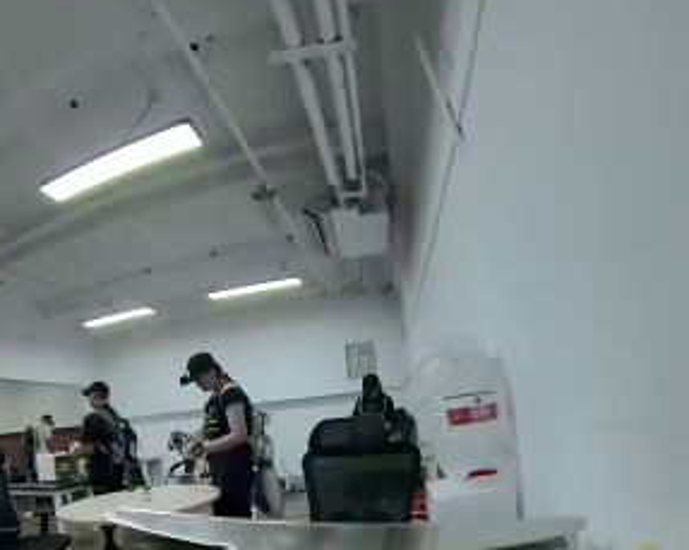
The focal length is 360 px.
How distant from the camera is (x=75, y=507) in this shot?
4.894ft

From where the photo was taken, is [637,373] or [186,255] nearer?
[637,373]

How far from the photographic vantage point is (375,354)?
514.8cm

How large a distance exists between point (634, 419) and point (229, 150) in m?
3.458

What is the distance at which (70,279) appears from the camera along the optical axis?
4584 millimetres

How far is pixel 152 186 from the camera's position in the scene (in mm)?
3307

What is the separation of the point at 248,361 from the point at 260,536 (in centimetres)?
540.7

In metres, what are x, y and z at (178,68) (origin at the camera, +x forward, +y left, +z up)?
(2.468, 1.126, 1.533)

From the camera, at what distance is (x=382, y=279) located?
5.427m

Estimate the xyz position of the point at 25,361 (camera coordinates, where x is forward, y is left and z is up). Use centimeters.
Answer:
(448.0, 502.1, -99.7)

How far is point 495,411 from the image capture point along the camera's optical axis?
1.106m

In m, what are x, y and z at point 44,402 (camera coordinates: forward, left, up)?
(4.677, 4.999, -1.758)

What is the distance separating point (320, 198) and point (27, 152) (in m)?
2.687

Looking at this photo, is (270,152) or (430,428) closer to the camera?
(430,428)

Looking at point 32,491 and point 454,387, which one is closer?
point 454,387

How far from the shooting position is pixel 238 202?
3.943 metres

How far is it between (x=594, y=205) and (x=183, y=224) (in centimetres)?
419.0

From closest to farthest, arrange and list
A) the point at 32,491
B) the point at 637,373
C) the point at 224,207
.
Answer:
the point at 637,373, the point at 32,491, the point at 224,207

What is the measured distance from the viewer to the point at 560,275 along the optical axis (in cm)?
76.8

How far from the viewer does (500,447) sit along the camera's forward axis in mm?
1058

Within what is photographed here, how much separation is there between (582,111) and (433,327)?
2.186 metres

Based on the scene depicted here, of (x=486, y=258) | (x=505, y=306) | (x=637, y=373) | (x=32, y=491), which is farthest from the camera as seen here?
(x=32, y=491)

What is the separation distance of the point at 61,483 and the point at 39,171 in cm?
293.6
